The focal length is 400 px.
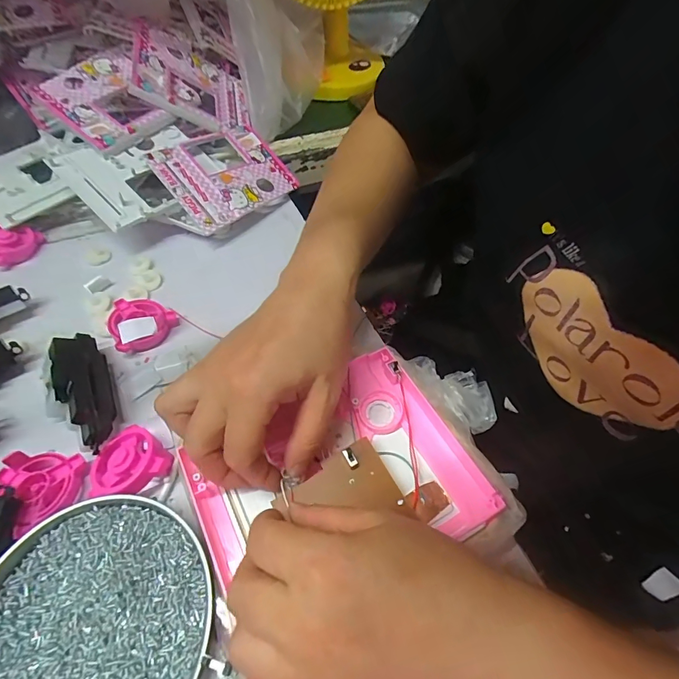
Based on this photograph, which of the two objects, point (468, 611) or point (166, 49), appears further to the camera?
point (166, 49)

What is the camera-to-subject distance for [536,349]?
266mm

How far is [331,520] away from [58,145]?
545 mm

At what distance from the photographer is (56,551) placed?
0.810 feet

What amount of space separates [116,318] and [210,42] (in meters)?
0.43

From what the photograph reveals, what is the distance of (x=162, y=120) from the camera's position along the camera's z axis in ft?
1.54

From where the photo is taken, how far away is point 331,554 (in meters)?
0.17

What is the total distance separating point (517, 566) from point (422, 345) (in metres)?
0.24

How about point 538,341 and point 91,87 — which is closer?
point 538,341

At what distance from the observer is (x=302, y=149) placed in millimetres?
525

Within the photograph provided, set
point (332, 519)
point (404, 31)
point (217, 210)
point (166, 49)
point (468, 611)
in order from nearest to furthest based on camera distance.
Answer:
1. point (468, 611)
2. point (332, 519)
3. point (217, 210)
4. point (166, 49)
5. point (404, 31)

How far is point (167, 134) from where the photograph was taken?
1.550 feet

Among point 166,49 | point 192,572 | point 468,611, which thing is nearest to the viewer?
point 468,611

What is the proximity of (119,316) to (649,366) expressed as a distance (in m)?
0.38

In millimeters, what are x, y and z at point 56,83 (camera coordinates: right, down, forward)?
(-315, -285, 446)

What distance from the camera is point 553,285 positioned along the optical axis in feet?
0.75

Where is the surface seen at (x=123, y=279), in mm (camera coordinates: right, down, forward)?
(-215, -60, 399)

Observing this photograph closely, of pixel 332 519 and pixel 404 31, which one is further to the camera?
pixel 404 31

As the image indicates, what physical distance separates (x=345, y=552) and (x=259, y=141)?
0.48m

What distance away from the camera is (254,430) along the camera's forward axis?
0.21m

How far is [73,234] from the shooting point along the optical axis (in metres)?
0.44

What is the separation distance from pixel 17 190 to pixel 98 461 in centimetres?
35.0

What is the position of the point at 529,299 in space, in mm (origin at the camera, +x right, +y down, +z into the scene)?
(117, -25, 248)
